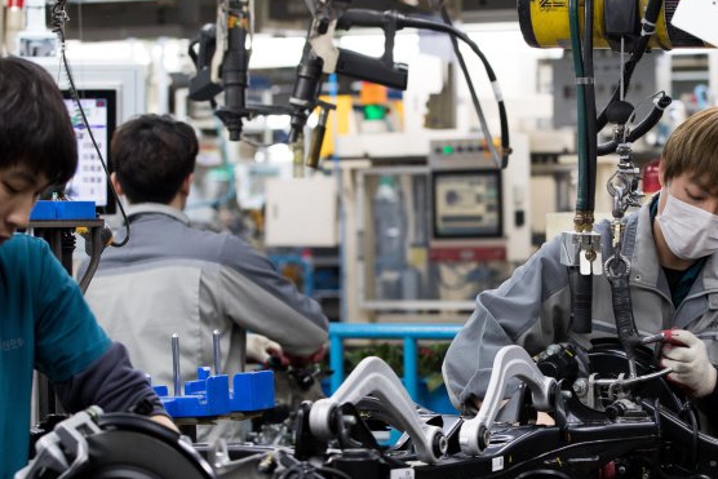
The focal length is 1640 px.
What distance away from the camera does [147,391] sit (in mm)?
2274

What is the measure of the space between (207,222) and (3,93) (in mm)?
10910

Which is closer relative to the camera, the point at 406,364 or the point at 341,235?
the point at 406,364

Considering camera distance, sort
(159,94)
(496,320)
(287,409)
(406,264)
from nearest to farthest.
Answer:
1. (496,320)
2. (287,409)
3. (406,264)
4. (159,94)

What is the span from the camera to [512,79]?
10.6 m

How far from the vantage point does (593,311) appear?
2.96m

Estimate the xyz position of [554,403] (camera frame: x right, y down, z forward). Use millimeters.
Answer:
(303, 254, 2524)

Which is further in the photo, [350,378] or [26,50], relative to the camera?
[26,50]

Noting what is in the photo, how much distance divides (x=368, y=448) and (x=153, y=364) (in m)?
1.90

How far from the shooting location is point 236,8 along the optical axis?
4.40m

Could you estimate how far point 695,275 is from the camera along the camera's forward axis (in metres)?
3.03

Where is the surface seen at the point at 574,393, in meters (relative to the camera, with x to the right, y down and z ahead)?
(0.35, 0.25, 2.69)

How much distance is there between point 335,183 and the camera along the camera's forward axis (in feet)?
34.3

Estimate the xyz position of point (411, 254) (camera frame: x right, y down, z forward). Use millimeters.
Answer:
(303, 90, 9513)

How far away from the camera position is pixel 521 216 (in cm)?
904

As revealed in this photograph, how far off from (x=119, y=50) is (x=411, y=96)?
2.25 metres

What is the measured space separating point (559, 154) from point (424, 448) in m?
6.95

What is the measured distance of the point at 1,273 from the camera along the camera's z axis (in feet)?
7.09

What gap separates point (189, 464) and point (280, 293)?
234 cm

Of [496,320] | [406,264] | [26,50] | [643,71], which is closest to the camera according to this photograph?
[496,320]

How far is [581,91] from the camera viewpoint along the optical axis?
2.80 metres

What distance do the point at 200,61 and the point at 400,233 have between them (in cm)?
489

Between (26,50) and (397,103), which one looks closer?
(26,50)
